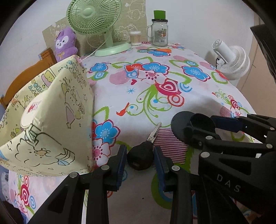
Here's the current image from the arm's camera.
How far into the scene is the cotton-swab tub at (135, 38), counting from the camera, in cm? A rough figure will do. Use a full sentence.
The cotton-swab tub at (135, 38) is at a depth of 39 cm.
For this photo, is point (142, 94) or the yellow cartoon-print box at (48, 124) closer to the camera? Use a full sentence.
The nearer to the camera, of point (142, 94) and the yellow cartoon-print box at (48, 124), is the yellow cartoon-print box at (48, 124).
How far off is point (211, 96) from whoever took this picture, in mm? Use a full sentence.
Point (211, 96) is at a depth of 177 mm.
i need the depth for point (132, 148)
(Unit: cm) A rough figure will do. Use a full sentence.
The distance between the lens and point (132, 148) is 13 cm.
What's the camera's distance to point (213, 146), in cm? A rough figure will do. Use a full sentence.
The range from the camera to point (213, 146) is 7 cm.
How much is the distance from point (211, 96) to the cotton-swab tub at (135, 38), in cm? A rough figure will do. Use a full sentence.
The direct distance between point (211, 96) and the cotton-swab tub at (135, 38) works out to 44 cm.
